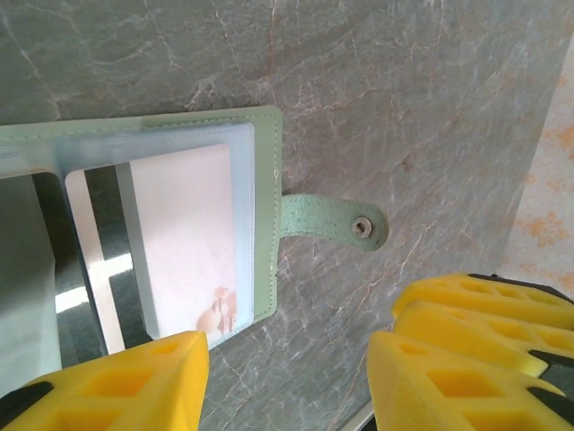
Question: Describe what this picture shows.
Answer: An open green card holder with cards in clear sleeves lies on a grey marbled surface, with yellow gripper fingers reaching in from the bottom of the picture.

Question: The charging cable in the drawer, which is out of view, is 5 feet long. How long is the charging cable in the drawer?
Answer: 5 feet

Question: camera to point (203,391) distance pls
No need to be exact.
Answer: 9 centimetres

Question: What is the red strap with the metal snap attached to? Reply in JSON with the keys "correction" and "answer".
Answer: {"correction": "The strap is green, not red.", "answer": "It is attached to the edge of a green card holder."}

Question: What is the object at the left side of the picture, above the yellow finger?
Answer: It is a green card holder with cards in it.

